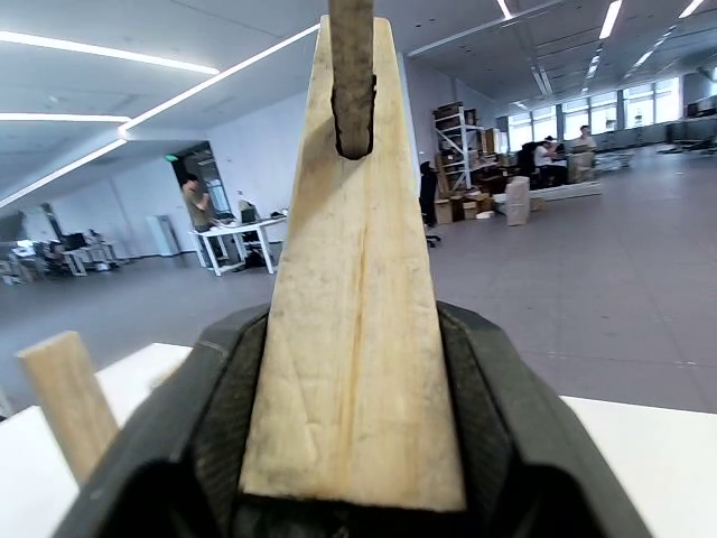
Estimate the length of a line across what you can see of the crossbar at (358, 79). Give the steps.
Actual span ≈ 1.1 cm
Opposite edges: (332, 80), (374, 79)
Apparent span = √((374 - 332)² + (80 - 79)²) = 42 px
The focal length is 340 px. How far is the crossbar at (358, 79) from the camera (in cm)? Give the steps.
Depth = focal length × actual span / apparent span = 340 × 1.1 / 42 = 8.9 cm
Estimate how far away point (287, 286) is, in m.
0.09
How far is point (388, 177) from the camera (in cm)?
10.1
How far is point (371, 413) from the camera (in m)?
0.07
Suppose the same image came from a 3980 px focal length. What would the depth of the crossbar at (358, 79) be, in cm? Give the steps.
Depth = focal length × actual span / apparent span = 3980 × 1.1 / 42 = 104.2 cm
